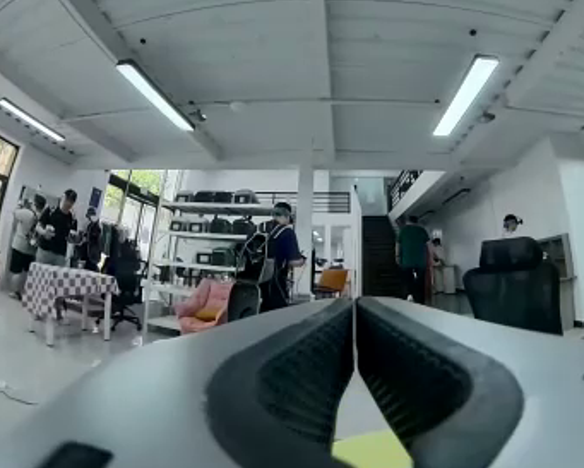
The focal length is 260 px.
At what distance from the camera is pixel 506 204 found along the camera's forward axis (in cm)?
349.5

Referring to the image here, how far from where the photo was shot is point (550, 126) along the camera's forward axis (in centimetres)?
218.9

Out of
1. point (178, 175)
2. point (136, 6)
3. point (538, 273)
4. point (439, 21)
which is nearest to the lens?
point (538, 273)

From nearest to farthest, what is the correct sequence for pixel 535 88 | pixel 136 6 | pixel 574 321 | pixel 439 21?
pixel 439 21, pixel 136 6, pixel 535 88, pixel 574 321

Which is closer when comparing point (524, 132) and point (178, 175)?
point (524, 132)

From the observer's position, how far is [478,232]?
4278mm

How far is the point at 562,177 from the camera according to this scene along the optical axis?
225.6 centimetres

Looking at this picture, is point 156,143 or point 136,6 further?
point 156,143

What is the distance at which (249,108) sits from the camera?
2.851 m

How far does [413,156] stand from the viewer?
3.597 metres

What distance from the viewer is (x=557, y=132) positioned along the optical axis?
2282 mm

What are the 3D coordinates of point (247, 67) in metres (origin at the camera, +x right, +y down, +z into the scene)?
(-0.489, -1.544, 2.174)

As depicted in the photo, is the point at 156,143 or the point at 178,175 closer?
the point at 156,143

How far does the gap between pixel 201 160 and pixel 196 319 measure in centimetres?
250.0

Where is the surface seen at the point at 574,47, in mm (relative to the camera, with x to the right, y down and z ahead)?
(2456, -1540, 1030)

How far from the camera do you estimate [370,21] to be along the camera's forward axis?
1.466 m

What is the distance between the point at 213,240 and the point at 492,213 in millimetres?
4735

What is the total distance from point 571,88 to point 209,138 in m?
4.771

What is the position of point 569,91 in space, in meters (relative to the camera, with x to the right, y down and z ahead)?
(3.027, -1.429, 1.540)

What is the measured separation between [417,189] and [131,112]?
4.801m

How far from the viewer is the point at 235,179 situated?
18.871 feet

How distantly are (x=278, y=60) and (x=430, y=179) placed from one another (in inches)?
135.74

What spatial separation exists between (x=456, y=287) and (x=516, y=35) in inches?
182.10
